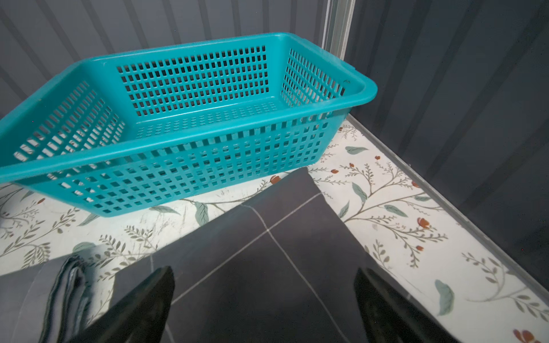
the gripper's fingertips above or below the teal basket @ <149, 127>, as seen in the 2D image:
below
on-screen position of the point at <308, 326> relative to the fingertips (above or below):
below
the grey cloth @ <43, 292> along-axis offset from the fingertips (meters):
0.029
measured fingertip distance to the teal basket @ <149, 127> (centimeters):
35.7
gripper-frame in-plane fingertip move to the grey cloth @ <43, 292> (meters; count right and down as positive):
[-0.175, 0.058]
